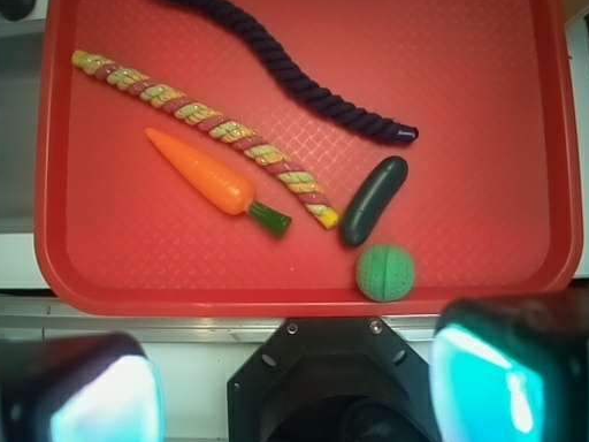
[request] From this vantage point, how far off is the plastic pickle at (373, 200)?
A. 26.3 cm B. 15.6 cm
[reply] A
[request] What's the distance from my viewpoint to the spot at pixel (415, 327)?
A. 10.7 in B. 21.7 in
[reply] A
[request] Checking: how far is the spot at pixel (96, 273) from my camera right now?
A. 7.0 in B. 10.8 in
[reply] B
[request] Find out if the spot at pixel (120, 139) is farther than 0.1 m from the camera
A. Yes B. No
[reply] A
